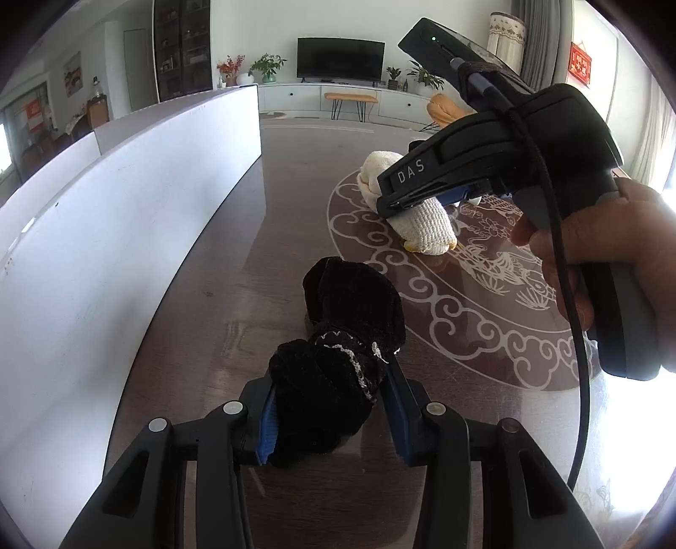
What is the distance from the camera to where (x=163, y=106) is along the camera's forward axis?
0.21m

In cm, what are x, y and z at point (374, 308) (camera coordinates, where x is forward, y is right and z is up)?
(11.3, 1.9, -0.7)

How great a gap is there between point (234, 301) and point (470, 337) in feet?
0.49

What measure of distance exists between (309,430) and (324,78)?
301.9 centimetres

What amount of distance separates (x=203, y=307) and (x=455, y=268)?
0.18 meters

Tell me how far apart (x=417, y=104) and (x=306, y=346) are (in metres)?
2.88

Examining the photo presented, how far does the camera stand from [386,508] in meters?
0.09

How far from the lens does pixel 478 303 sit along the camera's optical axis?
0.537ft

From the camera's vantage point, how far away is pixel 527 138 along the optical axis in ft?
0.21

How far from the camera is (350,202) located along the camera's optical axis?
0.23 metres

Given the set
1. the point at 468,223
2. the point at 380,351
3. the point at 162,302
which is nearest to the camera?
the point at 380,351

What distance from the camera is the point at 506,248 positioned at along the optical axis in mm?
209

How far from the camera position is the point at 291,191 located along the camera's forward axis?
0.24 meters

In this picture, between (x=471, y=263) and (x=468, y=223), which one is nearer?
(x=471, y=263)

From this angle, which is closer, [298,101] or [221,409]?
[221,409]

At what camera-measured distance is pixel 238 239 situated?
19.1cm

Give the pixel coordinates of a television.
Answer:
(340, 58)

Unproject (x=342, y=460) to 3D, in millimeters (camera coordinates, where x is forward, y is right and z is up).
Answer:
(101, 5, -76)
